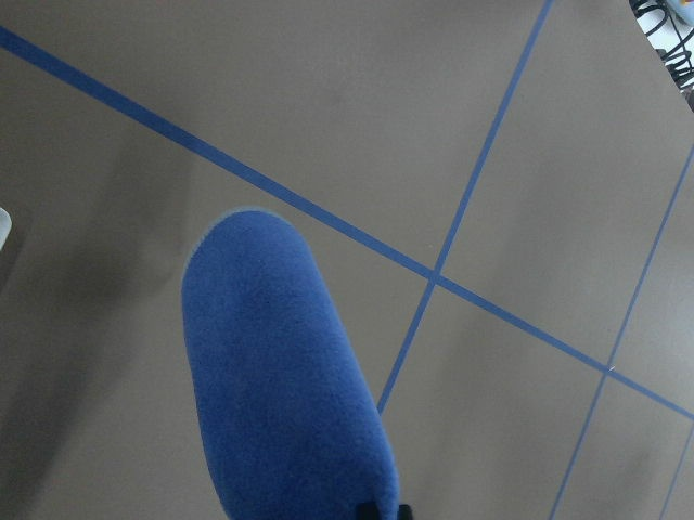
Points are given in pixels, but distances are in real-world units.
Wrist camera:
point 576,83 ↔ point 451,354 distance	13.2 inches
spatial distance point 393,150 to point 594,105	12.1 inches
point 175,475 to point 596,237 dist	22.0 inches
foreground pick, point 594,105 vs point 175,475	Point 175,475
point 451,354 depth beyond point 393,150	3.6 inches
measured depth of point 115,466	13.9 inches
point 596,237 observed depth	25.6 inches
